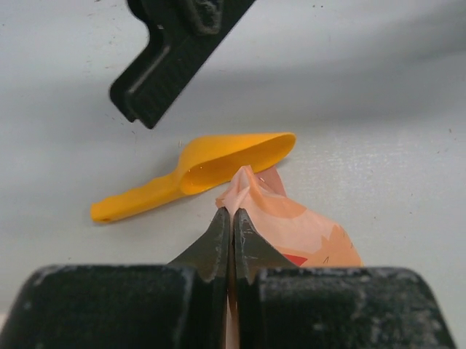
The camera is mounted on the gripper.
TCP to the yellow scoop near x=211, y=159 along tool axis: 0.094 m
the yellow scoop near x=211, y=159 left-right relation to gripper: left
